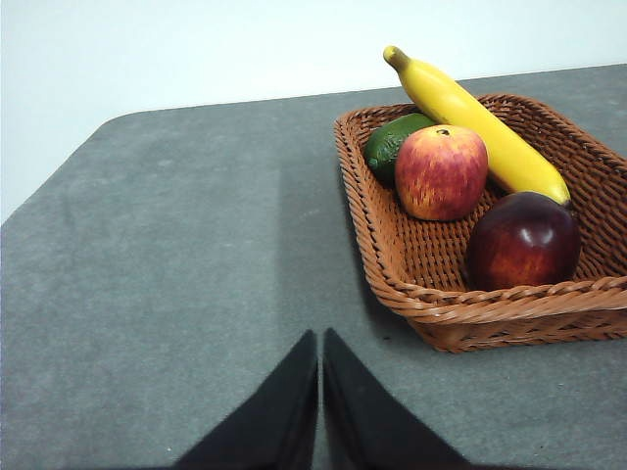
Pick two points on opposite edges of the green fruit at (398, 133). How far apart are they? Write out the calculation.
True size ~ 6.9 cm
Edges: (373, 173), (413, 112)
Apparent size = sqrt((413 - 373)**2 + (173 - 112)**2) = 73 px
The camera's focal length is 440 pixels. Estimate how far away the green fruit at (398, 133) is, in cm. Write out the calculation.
Depth = focal length * true size / apparent size = 440 * 6.9 / 73 = 41.6 cm
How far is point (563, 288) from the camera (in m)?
0.21
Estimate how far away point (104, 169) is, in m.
0.52
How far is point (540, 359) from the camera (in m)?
0.25
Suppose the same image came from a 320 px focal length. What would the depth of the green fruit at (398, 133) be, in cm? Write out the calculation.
Depth = focal length * true size / apparent size = 320 * 6.9 / 73 = 30.2 cm
